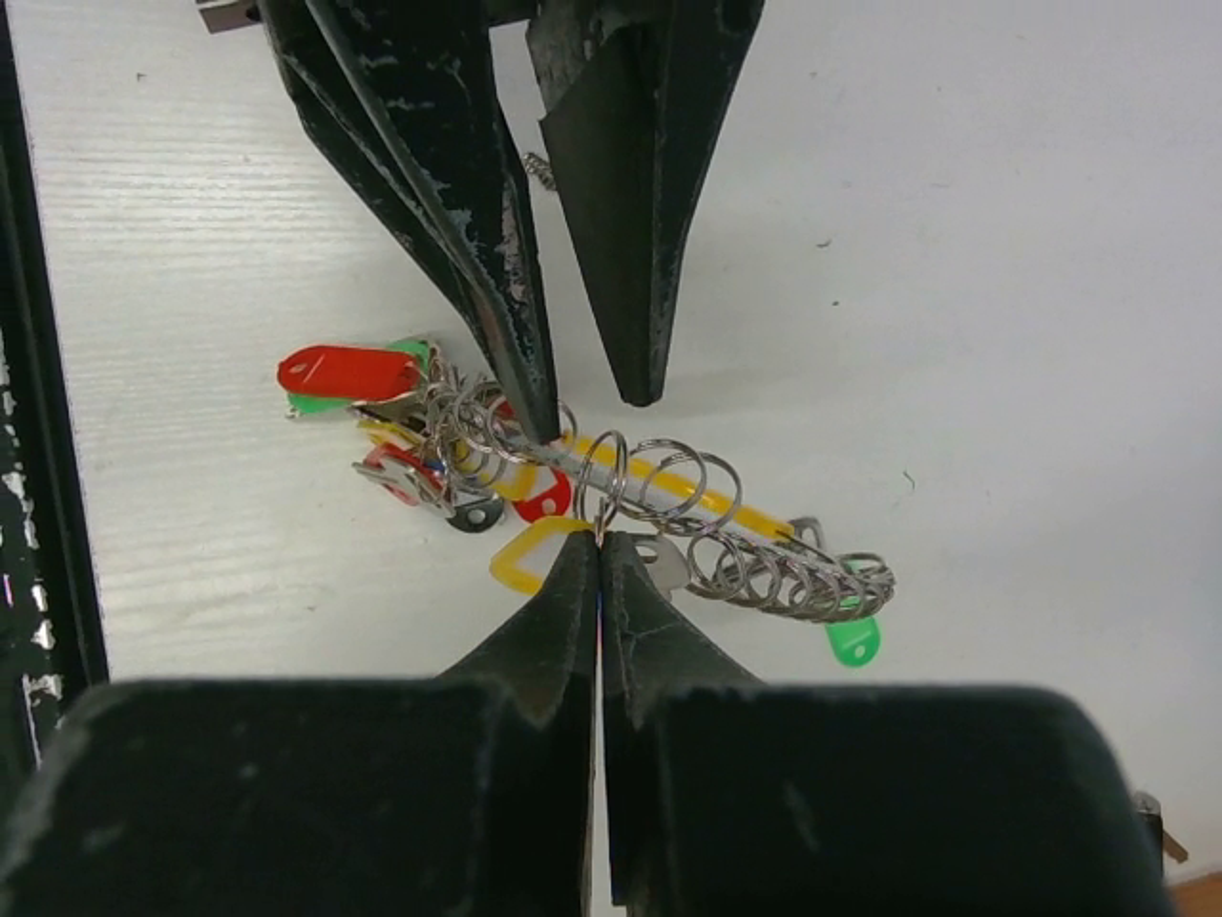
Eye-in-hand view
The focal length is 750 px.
For the red tag near (325,371), the width is 16 mm.
The red tag near (325,371) appears at a camera distance of 240 mm.
The object referred to as the red tag near (325,371) is roughly 47 mm long.
The green-tagged key near (302,405) and the red tag near (325,371) are 14 mm apart.
